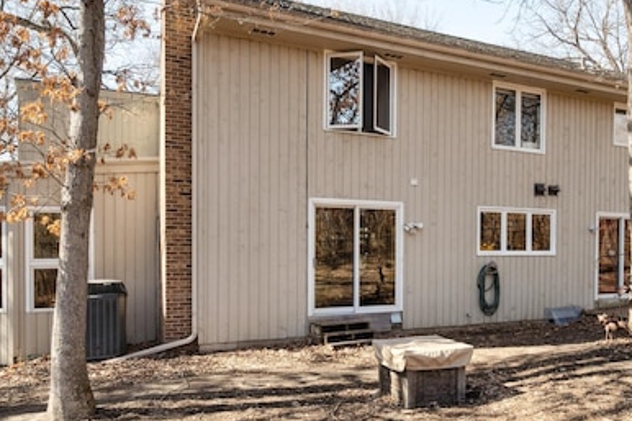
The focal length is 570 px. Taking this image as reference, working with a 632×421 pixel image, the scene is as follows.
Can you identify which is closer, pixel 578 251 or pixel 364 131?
pixel 364 131

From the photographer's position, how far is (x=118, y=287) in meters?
8.58

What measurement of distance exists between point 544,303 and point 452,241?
247 cm

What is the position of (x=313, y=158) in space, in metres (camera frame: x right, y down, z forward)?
(-0.01, -0.81, 9.22)

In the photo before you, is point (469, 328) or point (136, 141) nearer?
point (469, 328)

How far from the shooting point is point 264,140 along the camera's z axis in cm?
895

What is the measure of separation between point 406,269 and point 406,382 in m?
4.76

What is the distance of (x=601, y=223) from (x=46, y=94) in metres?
10.5

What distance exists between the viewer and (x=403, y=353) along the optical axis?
16.2ft

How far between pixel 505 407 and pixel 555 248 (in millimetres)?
6948

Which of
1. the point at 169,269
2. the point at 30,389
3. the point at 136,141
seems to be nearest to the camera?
the point at 30,389

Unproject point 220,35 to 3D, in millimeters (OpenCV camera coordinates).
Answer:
(-1338, -2508, 8800)

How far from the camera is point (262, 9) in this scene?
807 cm

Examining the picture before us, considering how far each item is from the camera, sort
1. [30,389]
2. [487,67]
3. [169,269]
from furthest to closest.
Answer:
[487,67], [169,269], [30,389]

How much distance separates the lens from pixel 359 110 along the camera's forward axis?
9.44 meters

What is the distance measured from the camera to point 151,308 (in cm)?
940

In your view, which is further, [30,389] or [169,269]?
[169,269]

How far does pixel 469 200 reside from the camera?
1028 cm

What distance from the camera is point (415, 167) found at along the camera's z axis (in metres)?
9.92

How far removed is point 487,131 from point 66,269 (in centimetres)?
781

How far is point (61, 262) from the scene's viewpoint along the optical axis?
5.17 metres

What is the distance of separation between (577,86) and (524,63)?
4.94ft

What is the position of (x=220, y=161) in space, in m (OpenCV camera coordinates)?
(-1.36, -0.69, 8.68)
